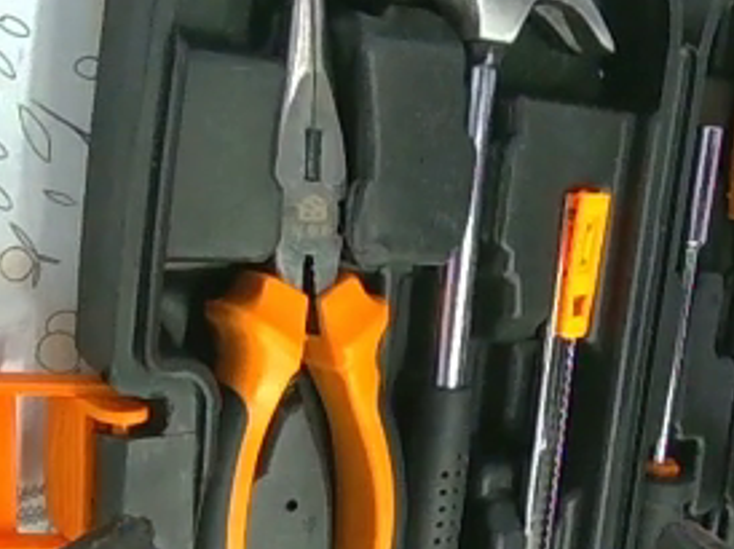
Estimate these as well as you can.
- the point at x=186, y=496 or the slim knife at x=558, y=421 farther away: the slim knife at x=558, y=421
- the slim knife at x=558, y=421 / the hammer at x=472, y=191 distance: 0.071 m
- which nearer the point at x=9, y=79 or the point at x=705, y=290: the point at x=9, y=79
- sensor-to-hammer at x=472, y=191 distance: 0.243 m
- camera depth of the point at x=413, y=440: 0.254 m
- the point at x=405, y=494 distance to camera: 0.251 m
